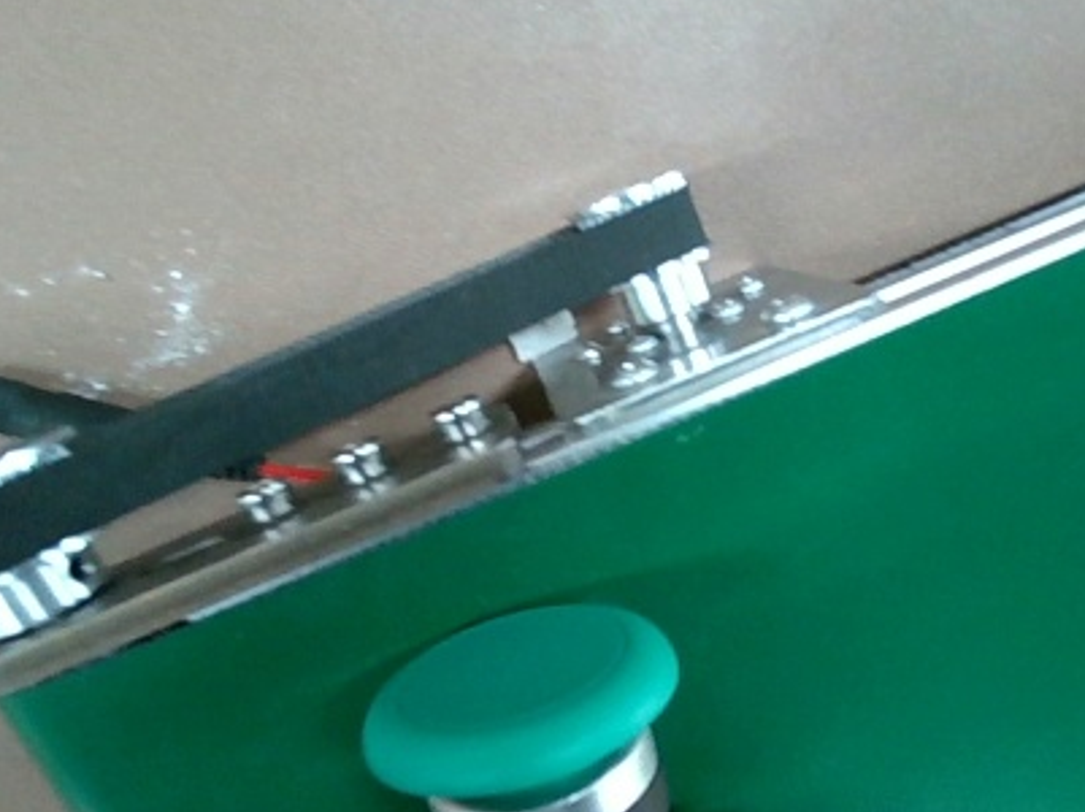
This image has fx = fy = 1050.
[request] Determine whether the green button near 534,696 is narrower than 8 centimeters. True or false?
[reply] True.
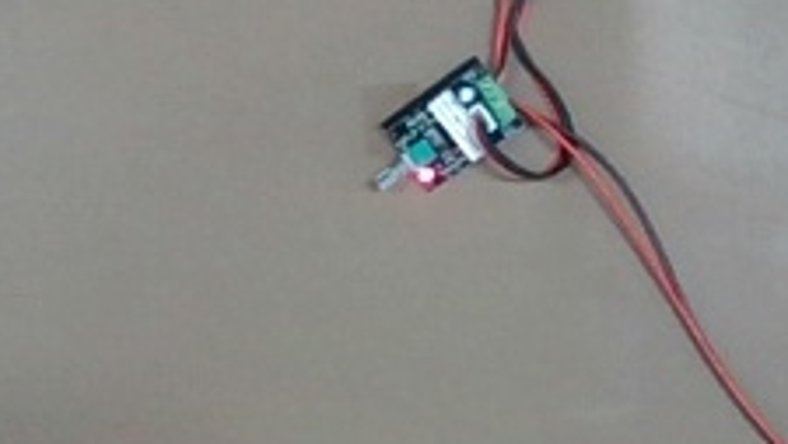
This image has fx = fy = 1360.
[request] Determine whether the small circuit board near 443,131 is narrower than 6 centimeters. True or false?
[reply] True.
